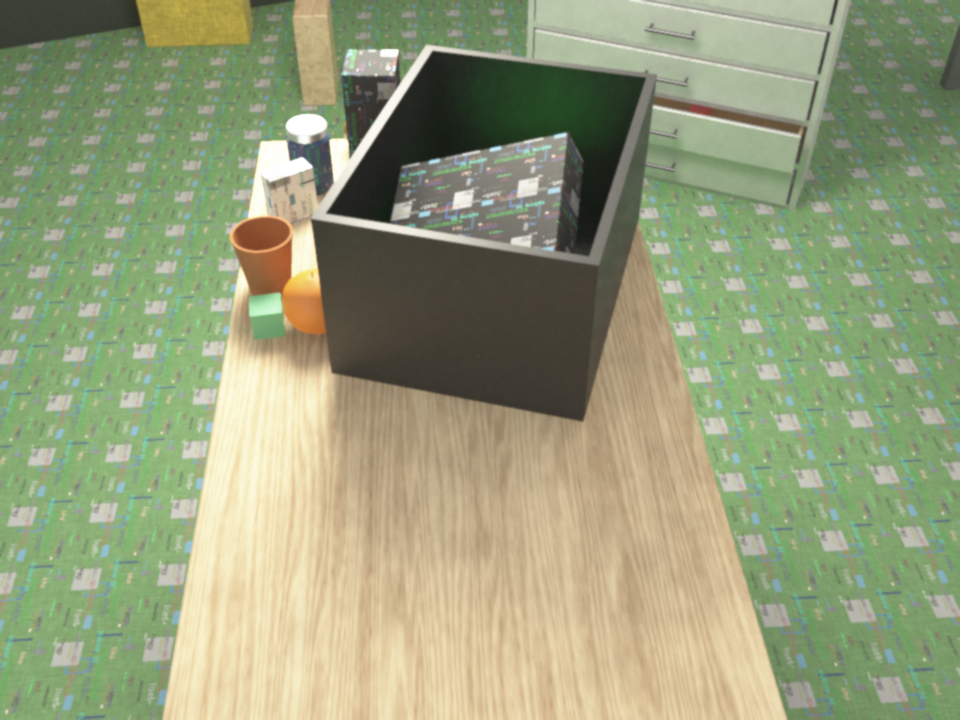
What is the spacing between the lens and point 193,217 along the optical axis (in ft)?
9.010

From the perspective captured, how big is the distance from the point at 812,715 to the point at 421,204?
110.5cm

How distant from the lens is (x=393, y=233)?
1.055m

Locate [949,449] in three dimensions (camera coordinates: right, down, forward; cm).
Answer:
(96.7, 18.4, 214.8)

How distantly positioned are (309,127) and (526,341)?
1.727 ft

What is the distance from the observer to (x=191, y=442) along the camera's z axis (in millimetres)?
2161

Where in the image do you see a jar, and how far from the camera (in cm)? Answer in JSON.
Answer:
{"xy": [312, 148], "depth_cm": 143.2}

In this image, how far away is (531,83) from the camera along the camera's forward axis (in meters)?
1.337

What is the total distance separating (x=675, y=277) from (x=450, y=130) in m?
1.263

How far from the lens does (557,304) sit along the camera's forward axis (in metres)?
1.060

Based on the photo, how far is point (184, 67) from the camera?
3352 millimetres

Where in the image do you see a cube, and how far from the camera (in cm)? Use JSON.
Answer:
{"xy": [267, 316], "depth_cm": 124.5}

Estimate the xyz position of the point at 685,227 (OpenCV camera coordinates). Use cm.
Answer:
(53.5, -34.5, 271.5)

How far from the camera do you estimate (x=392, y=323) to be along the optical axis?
1.140 metres

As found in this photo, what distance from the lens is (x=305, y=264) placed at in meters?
1.374

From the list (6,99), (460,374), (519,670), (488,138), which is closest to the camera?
(519,670)

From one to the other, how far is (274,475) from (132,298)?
5.078ft

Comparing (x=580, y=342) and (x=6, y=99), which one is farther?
(x=6, y=99)

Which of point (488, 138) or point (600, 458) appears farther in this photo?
point (488, 138)
